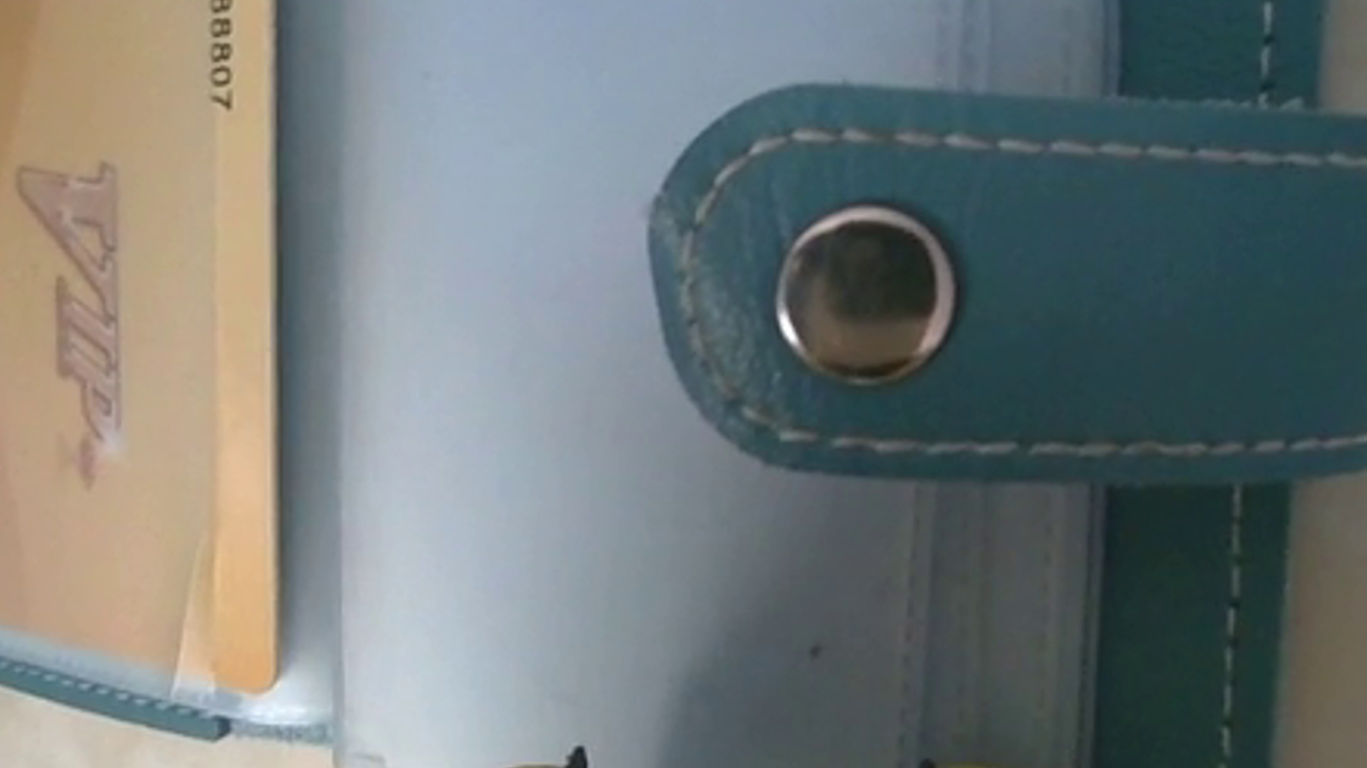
Prompt: Sweeping a vertical line from the image's left edge toward its right, would it reach the metal snap before the orange VIP card at pixel (91,228)?
a. no
b. yes
Response: a

Prompt: Someone meant to say 'the left one' of the orange VIP card at pixel (91,228) and the metal snap, as the camera sees them, but said 'the right one' by mistake. Which did they intend, the metal snap or the orange VIP card at pixel (91,228)?
a. the orange VIP card
b. the metal snap
Response: a

